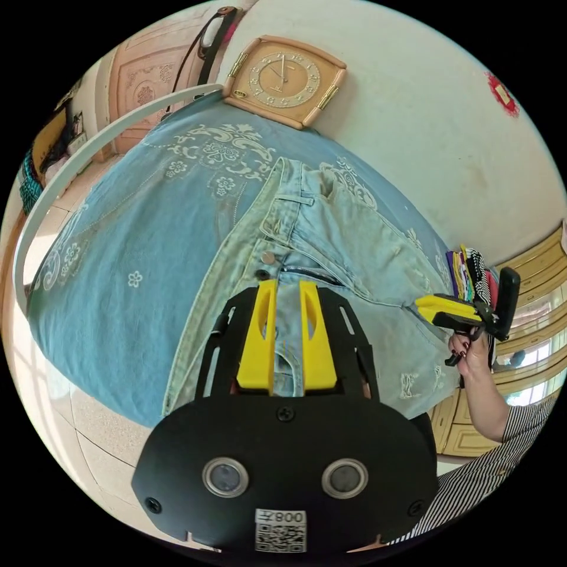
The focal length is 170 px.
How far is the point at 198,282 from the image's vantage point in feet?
0.633

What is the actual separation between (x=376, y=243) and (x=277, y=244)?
29.2 cm

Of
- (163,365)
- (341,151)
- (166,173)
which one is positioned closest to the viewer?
(163,365)

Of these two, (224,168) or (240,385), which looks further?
(224,168)

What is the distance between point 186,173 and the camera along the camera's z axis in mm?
226

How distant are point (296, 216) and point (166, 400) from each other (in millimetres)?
317

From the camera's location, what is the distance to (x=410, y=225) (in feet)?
1.770

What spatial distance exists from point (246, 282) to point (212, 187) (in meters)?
0.184

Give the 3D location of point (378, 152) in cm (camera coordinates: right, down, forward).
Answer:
(40.5, -58.5, 50.0)

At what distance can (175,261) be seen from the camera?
18.7 centimetres

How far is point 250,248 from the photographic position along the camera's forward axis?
228 millimetres

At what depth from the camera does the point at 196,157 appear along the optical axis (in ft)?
0.797

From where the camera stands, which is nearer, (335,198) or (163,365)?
(163,365)

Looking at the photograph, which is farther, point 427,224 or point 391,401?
point 427,224

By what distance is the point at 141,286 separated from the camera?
0.160 m

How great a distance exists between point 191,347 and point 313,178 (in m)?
0.347

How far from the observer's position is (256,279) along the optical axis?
215 millimetres

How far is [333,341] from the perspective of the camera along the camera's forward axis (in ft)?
0.254

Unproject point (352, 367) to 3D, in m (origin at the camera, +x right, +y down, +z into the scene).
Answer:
(0.030, 0.035, 0.066)

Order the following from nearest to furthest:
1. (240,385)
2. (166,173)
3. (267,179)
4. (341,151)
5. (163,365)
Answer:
(240,385)
(163,365)
(166,173)
(267,179)
(341,151)

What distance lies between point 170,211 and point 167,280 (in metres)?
0.112

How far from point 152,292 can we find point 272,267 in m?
0.161

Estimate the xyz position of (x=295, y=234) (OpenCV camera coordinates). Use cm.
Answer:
(1.7, -8.5, 25.7)
